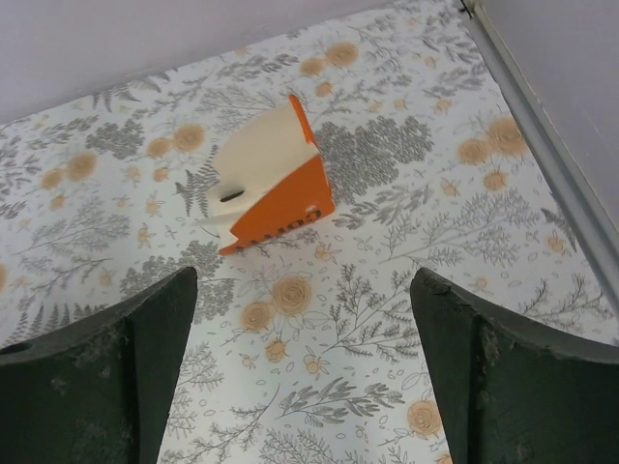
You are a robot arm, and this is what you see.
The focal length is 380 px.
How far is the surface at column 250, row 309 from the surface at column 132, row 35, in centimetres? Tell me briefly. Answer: Estimated: 37.1 centimetres.
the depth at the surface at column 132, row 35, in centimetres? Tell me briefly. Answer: About 46.7 centimetres from the camera.
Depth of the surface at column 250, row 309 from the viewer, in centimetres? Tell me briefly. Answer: About 37.9 centimetres.
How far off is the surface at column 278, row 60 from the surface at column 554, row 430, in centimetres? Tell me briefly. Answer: 49.6 centimetres
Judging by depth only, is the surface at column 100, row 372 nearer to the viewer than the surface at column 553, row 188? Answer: yes
